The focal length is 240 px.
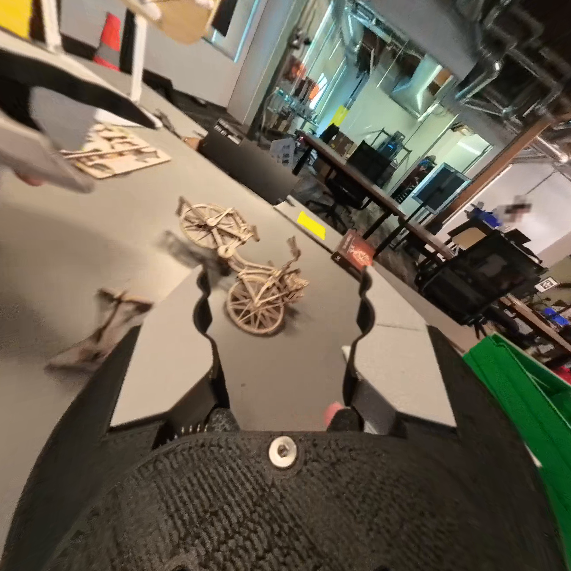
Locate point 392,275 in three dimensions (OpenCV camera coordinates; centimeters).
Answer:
(30.0, -2.8, 67.3)

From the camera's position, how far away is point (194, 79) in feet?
11.929

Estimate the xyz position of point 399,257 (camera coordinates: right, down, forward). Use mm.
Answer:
(1952, -472, 4111)

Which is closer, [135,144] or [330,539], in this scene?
[330,539]

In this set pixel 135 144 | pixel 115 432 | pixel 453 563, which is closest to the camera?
pixel 453 563

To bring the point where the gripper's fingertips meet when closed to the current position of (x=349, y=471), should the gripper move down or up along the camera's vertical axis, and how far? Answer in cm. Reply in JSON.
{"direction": "down", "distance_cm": 5.0}

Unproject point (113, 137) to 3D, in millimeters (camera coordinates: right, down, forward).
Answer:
(-256, -220, 357)

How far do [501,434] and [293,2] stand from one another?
5772 mm

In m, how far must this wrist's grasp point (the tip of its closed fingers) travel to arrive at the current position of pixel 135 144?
0.387

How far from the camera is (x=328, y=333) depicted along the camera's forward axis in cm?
32.2

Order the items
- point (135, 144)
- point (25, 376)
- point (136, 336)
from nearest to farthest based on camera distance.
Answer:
point (136, 336) → point (25, 376) → point (135, 144)

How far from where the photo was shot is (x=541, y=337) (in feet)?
14.744

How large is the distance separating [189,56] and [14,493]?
187.93 inches

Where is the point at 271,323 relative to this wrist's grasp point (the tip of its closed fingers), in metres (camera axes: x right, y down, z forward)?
(-0.016, 0.057, 0.119)

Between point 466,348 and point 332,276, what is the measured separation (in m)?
0.415

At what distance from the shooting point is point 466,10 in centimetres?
312.8

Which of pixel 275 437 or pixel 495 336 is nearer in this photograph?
pixel 275 437

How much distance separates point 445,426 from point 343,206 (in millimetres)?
3114

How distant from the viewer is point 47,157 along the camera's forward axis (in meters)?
0.114

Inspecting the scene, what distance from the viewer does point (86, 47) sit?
124.5 cm

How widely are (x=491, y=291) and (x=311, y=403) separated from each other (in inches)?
87.20

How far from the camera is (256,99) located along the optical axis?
454.5 centimetres

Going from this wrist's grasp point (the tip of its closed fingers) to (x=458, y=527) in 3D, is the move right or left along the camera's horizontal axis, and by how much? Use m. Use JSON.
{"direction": "right", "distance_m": 0.030}

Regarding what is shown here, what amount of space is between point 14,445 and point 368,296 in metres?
0.185

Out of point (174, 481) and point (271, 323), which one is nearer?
point (174, 481)

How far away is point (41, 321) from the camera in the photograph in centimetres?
15.8

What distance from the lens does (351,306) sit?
41.3 centimetres
